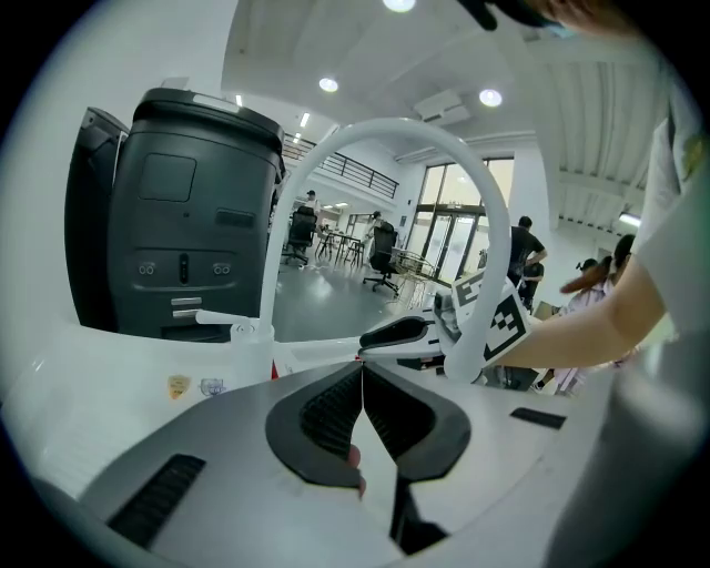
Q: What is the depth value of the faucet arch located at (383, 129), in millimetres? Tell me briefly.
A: From the viewpoint of this photo, the faucet arch located at (383, 129) is 102 mm away.
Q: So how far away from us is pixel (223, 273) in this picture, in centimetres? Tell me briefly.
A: Measured from the camera, pixel (223, 273) is 44.7 cm away.
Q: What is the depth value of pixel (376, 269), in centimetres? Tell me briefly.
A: The range from the camera to pixel (376, 269) is 267.3 cm.
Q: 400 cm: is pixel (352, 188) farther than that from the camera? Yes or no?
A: Yes
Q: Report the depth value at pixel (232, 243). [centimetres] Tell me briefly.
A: From where the picture was taken, pixel (232, 243) is about 44.3 cm away.
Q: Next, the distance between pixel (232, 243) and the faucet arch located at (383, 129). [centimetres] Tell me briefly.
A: Taking depth into account, pixel (232, 243) and the faucet arch located at (383, 129) are 53.2 cm apart.
